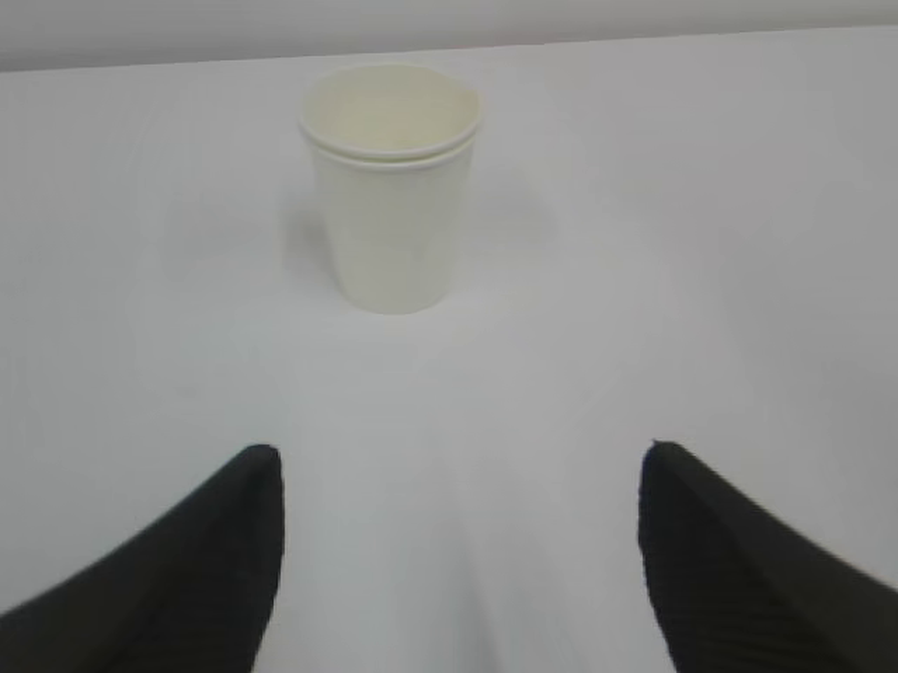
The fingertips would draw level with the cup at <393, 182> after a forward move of 15.1 centimeters.
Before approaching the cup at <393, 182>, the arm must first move 2.4 centimeters to the left and 3.1 centimeters up.
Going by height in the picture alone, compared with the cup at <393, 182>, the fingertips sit lower.
